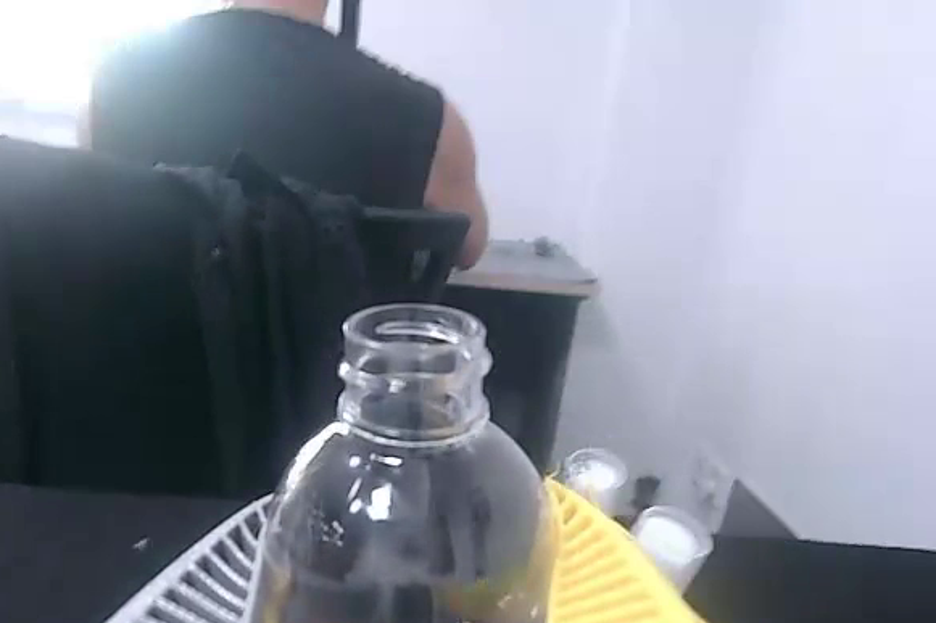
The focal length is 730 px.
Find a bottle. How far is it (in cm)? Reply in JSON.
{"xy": [411, 535], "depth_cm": 9.9}
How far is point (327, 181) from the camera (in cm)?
78.9
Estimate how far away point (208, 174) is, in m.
0.554
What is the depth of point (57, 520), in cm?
44.9
